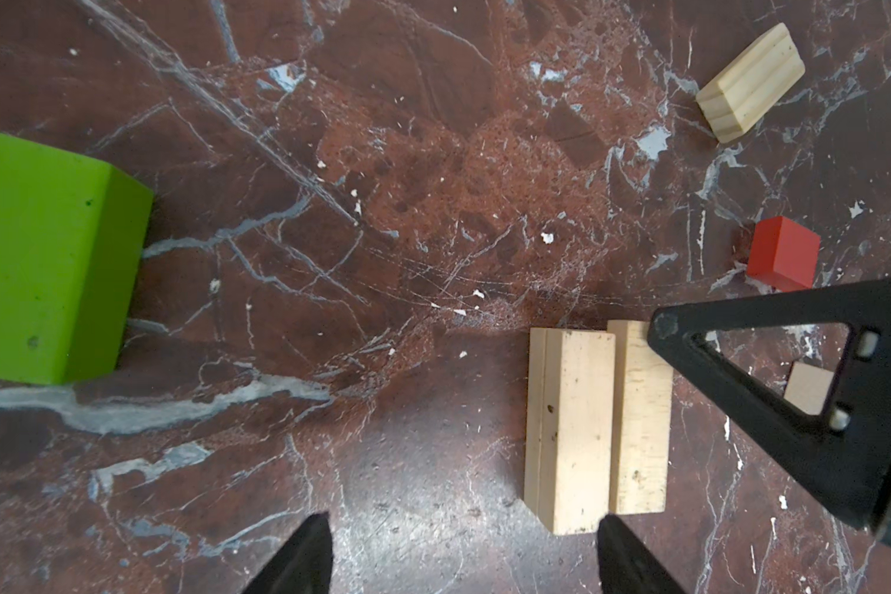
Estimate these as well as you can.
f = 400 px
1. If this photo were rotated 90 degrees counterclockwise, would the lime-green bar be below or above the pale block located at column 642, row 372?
below
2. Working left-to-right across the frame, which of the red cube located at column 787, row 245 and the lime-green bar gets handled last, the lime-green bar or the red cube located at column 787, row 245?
the red cube
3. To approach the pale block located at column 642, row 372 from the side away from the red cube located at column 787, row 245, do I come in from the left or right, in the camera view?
left
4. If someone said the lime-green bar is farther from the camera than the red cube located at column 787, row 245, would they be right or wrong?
wrong
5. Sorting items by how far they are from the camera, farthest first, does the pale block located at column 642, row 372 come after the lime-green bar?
no
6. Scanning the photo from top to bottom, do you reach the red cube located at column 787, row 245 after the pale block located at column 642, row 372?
no
